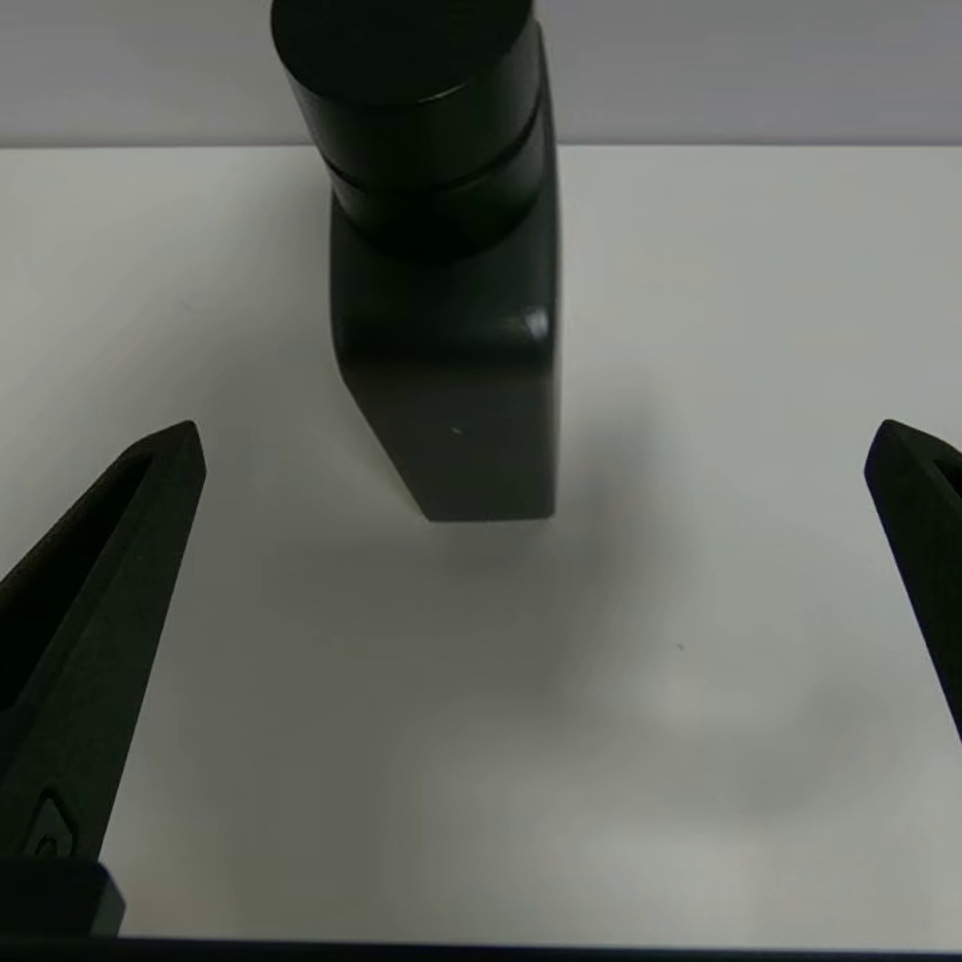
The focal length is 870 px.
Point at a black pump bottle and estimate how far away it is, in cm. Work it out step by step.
Position in the image: (450, 361)
Endpoints: (329, 267), (559, 243)
Apparent size = √((559 − 329)² + (267 − 243)²) = 231 px
Actual size ≈ 3.5 cm
Distance = focal length × actual size ÷ apparent size = 870 × 3.5 ÷ 231 = 13.2 cm
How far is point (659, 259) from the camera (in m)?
0.271
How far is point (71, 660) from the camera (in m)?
0.085
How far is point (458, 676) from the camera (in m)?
0.233
